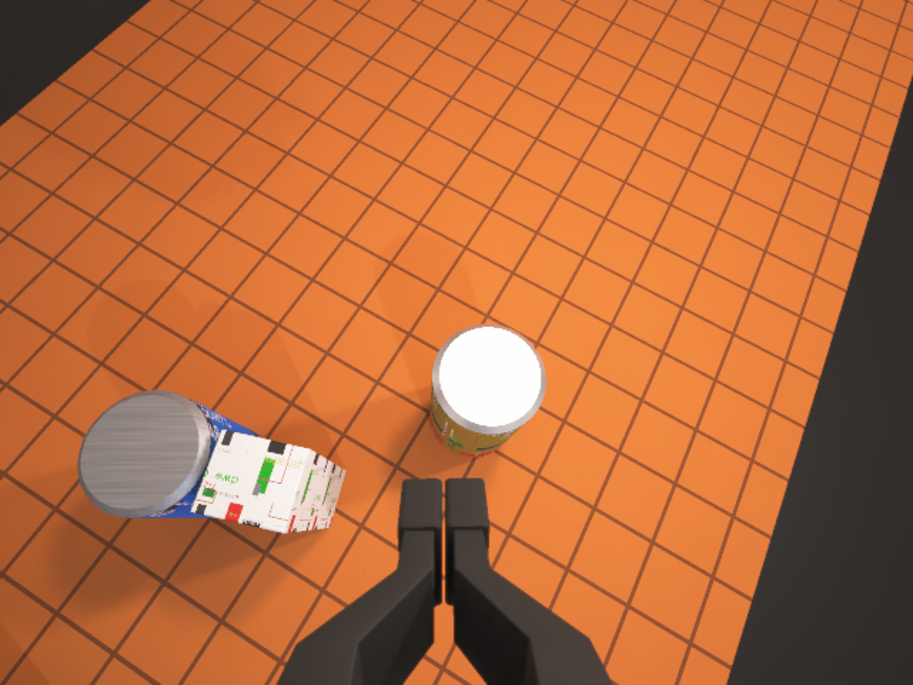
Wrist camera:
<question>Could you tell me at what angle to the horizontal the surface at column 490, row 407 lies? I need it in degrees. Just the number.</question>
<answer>0</answer>
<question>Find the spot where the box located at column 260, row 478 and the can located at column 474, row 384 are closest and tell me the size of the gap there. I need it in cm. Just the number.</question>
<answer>7</answer>
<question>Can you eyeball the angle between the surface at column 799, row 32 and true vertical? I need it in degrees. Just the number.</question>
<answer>90</answer>
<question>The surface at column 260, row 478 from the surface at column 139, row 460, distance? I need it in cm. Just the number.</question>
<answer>6</answer>
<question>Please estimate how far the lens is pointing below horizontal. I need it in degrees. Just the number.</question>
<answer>70</answer>
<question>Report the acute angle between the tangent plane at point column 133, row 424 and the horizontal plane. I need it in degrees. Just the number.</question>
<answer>0</answer>
